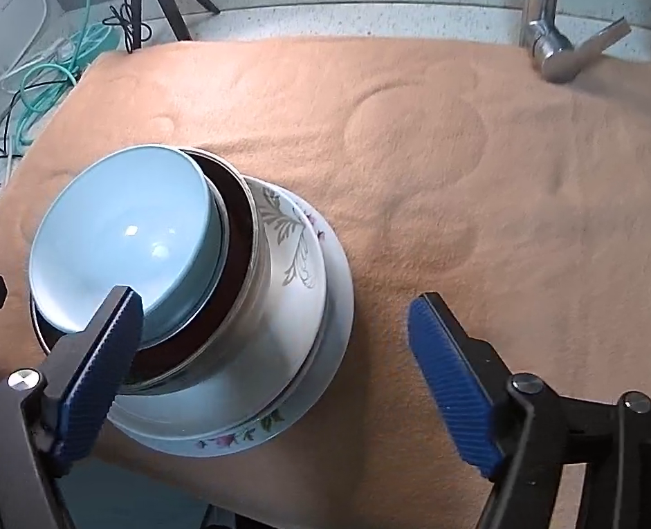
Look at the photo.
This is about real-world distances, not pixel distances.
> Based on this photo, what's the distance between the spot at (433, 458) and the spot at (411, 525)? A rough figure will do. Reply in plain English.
In the real scene, the spot at (433, 458) and the spot at (411, 525) are separated by 4 centimetres, point to point.
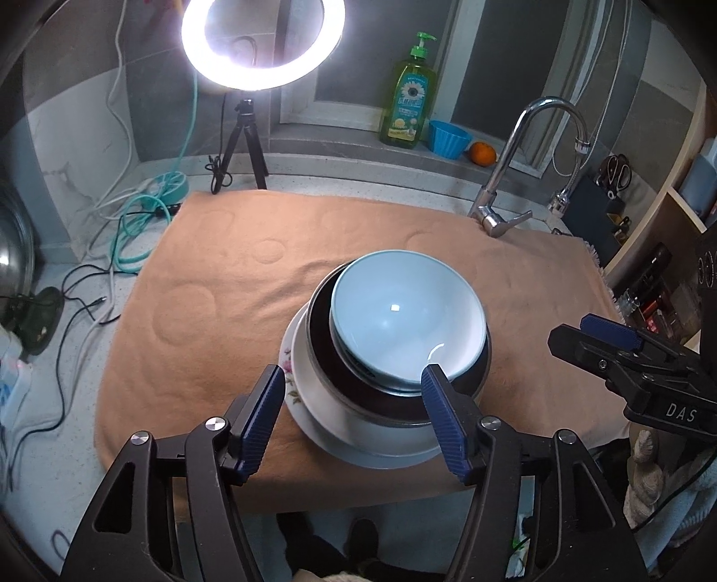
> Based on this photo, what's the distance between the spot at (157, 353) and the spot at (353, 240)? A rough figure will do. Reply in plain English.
In the real scene, the spot at (157, 353) and the spot at (353, 240) are separated by 30 centimetres, point to point.
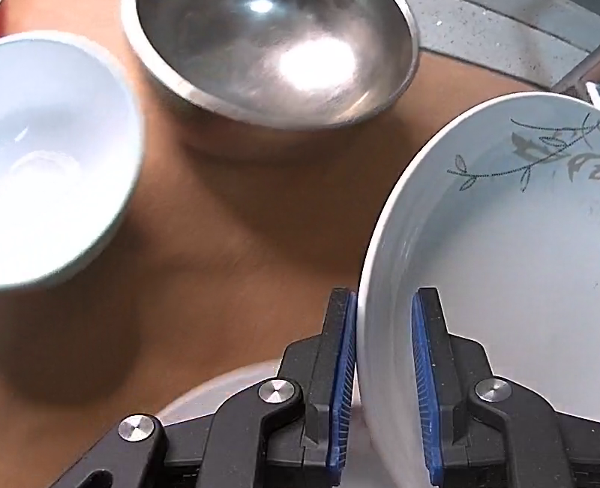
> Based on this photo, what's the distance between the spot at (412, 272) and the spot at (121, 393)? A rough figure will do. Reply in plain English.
In the real scene, the spot at (412, 272) and the spot at (121, 393) are separated by 14 centimetres, point to point.
